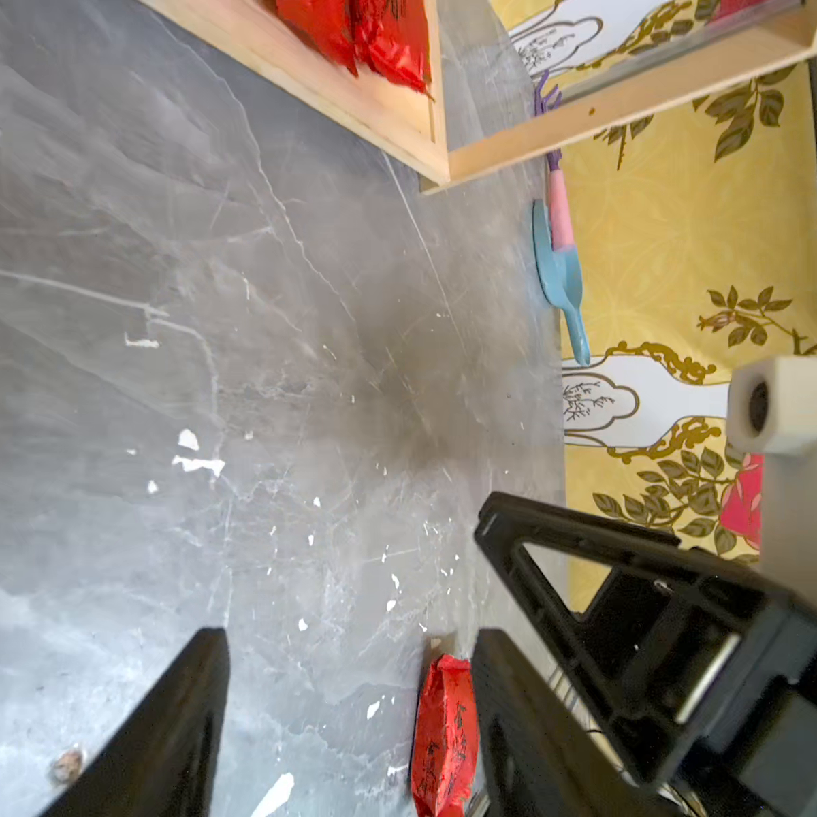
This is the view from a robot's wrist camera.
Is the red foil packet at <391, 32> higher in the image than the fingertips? yes
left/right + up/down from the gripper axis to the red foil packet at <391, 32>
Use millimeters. right 24 mm / up 137 mm
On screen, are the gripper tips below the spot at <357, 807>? no
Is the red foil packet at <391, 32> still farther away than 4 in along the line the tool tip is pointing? yes
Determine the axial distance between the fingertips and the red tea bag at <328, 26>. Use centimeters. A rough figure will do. 19 cm
